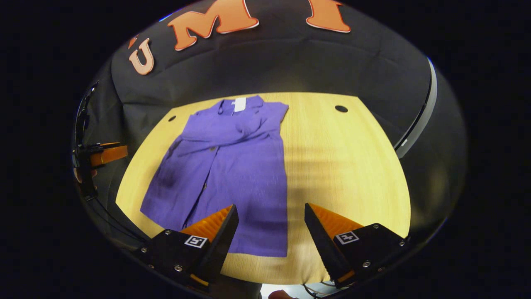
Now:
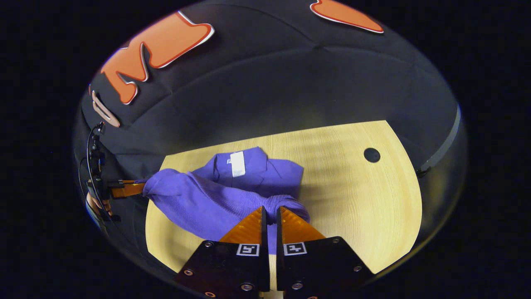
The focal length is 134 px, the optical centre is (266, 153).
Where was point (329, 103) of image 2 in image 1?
[310, 72]
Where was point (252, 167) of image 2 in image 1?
[251, 104]
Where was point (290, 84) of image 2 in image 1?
[287, 56]
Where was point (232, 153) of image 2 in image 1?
[236, 98]
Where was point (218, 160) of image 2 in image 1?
[224, 103]
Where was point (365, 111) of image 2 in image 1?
[337, 83]
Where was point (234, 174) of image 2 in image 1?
[235, 110]
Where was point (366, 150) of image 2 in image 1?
[336, 106]
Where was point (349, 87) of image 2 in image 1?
[323, 63]
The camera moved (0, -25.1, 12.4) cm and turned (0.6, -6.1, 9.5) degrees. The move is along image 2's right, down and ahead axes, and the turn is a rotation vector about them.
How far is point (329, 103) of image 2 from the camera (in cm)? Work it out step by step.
Match in image 1: (310, 72)
Lens distortion: too large to triangulate
Depth by eye ~ 29.0 cm
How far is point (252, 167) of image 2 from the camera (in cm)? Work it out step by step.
Match in image 1: (251, 104)
Lens distortion: too large to triangulate
Depth by eye ~ 40.1 cm
